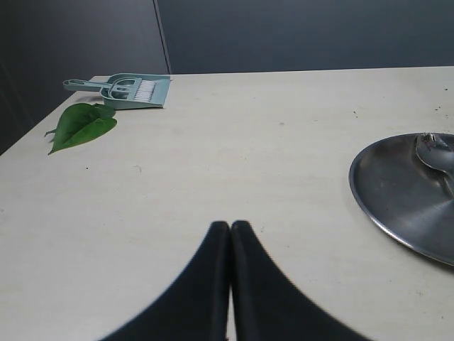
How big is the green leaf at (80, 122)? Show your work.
Physical size ≈ 9.6 cm
Endpoints: (54, 131), (114, 112)
Size in the image = √((114 − 54)² + (131 − 112)²) = 63 px
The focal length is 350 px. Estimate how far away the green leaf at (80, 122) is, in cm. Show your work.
Distance = focal length × physical size ÷ size in the image = 350 × 9.6 ÷ 63 = 53.3 cm
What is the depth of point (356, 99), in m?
0.547
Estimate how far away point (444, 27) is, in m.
0.836
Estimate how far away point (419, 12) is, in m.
0.829
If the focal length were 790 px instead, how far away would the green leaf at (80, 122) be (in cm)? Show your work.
Distance = focal length × physical size ÷ size in the image = 790 × 9.6 ÷ 63 = 120.4 cm
